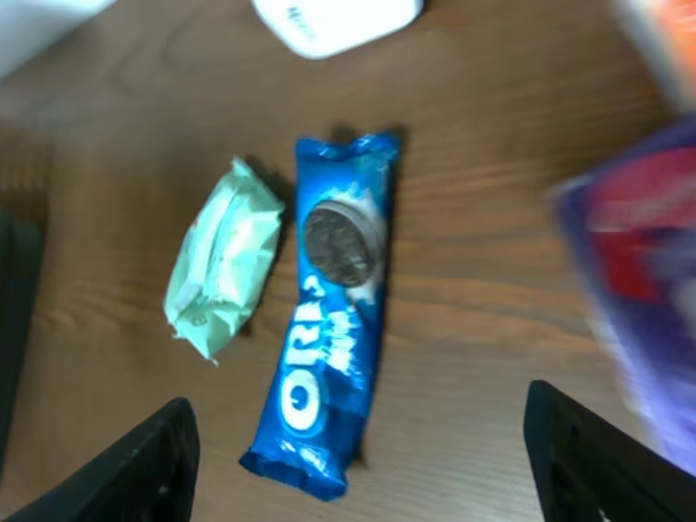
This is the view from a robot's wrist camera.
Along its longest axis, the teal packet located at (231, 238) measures 11.3 cm.
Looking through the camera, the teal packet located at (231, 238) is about 28.2 cm away.
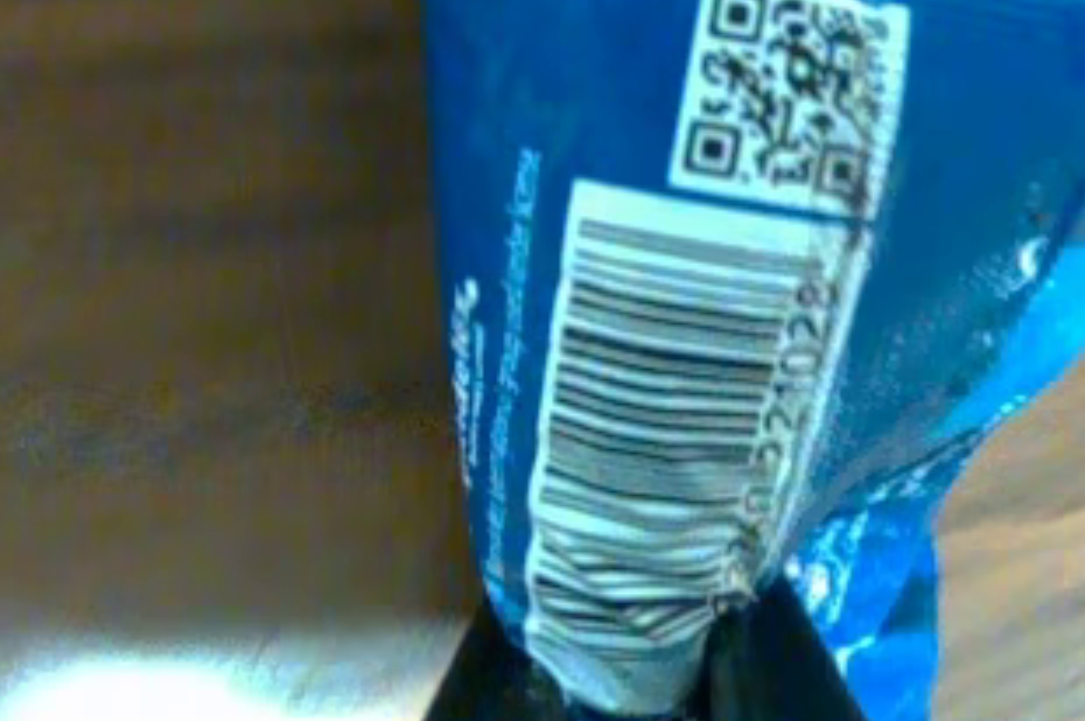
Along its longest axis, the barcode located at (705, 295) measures 3.3 cm.
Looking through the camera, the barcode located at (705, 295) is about 6.8 cm away.
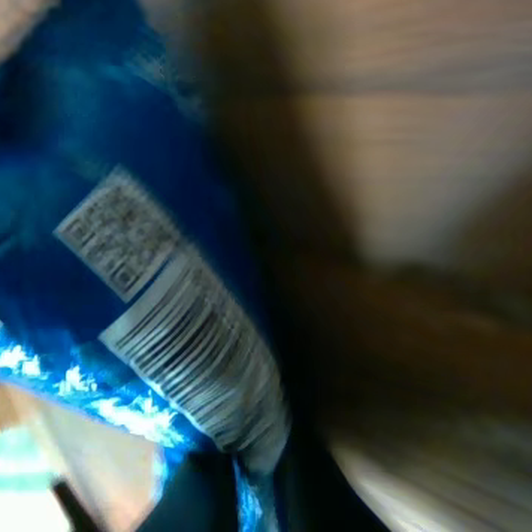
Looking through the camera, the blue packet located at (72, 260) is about 6.4 cm away.
